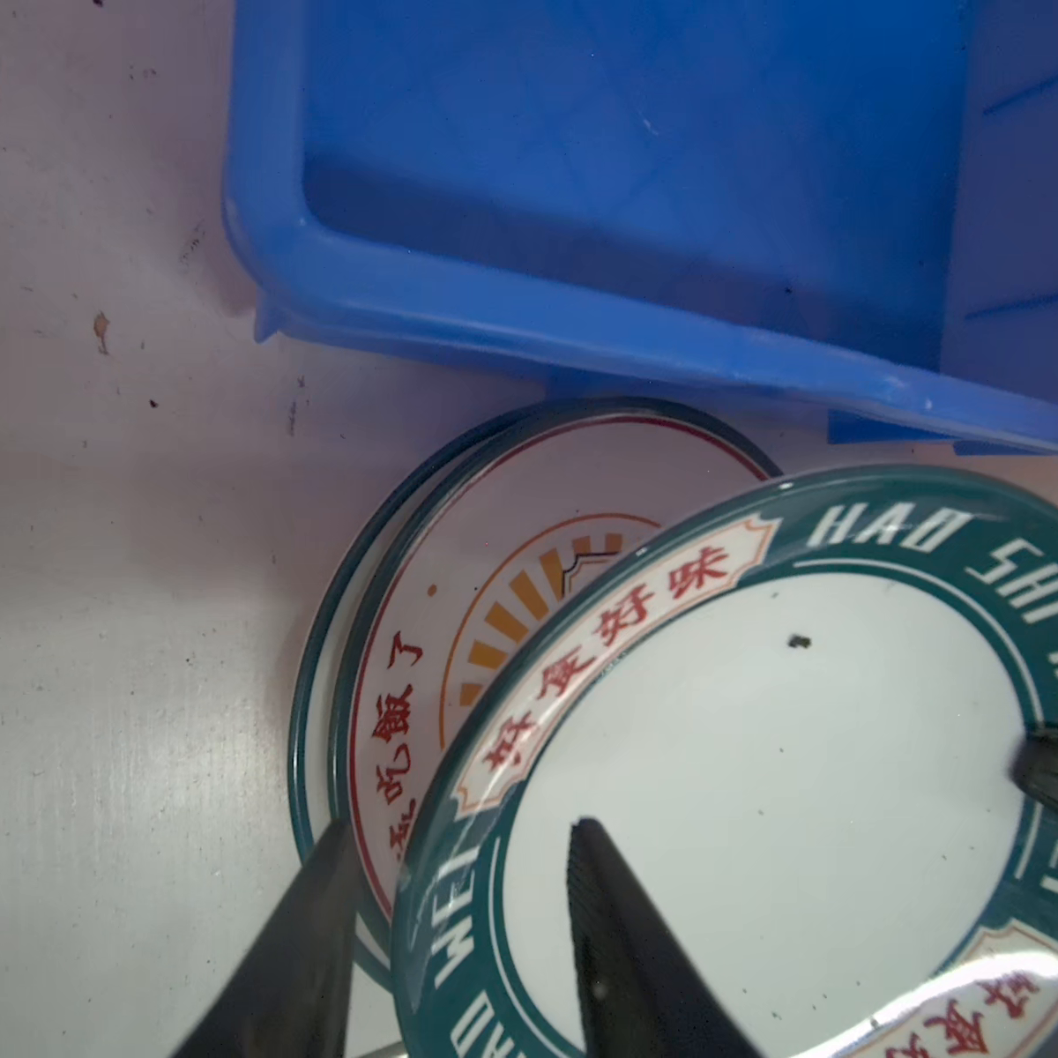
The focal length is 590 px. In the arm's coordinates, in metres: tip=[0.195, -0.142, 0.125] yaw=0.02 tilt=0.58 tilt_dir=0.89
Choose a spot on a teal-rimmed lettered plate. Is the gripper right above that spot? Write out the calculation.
Teal-rimmed lettered plate: pixel (592, 472)
Spot straight below the gripper: (430, 820)
Gap right in the image ≈ 0.081 m
Gap up in the image ≈ 0.061 m
Image right, in the arm's axes = (cos(yaw), sin(yaw)) = (cos(0.02), sin(0.02)) = (1.000, 0.020)
Image up, in the arm's axes = (-sin(yaw), cos(yaw)) = (-0.020, 1.000)
Move = gap right × image right + gap up × image up = 0.081 × (1.000, 0.020) + 0.061 × (-0.020, 1.000) = (0.080, 0.063) m
Target = tip + move = (0.195, -0.142) + (0.080, 0.063) = (0.275, -0.079) m
Distance to move = √(0.080² + 0.063²) = 0.102 m
Lined up (within 0.02 m)? 0.102 ≥ 0.02, so no
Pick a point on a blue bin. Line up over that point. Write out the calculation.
Blue bin: pixel (904, 211)
Spot straight below the gripper: (430, 820)
Gap right in the image ≈ 0.279 m
Gap up in the image ≈ 0.184 m
Image right, in the arm's axes = (cos(yaw), sin(yaw)) = (cos(0.02), sin(0.02)) = (1.000, 0.020)
Image up, in the arm's axes = (-sin(yaw), cos(yaw)) = (-0.020, 1.000)
Move = gap right × image right + gap up × image up = 0.279 × (1.000, 0.020) + 0.184 × (-0.020, 1.000) = (0.275, 0.190) m
Target = tip + move = (0.195, -0.142) + (0.275, 0.190) = (0.470, 0.048) m
Distance to move = √(0.275² + 0.190²) = 0.334 m
Lined up before the move (within 0.02 m)? 0.334 ≥ 0.02, so no
